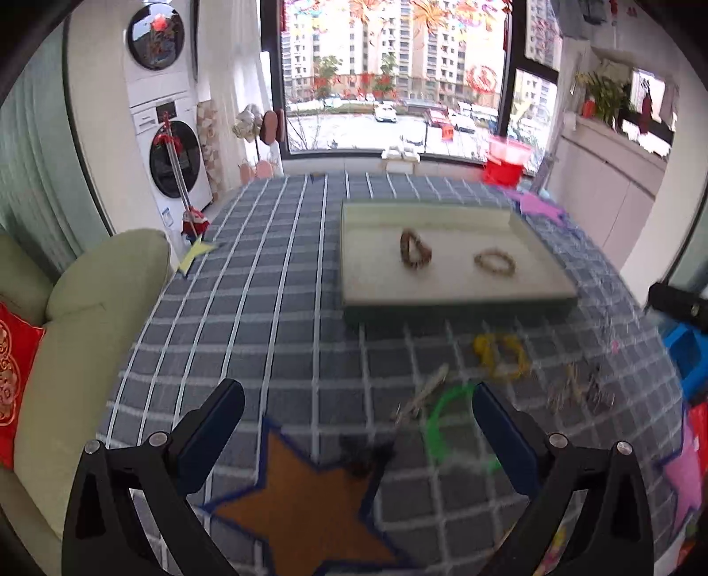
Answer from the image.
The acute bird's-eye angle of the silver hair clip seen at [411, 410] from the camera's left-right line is 40 deg.
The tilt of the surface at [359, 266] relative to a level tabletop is 1 deg.
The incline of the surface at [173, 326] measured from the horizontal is 0 deg.
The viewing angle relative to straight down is 46 deg.
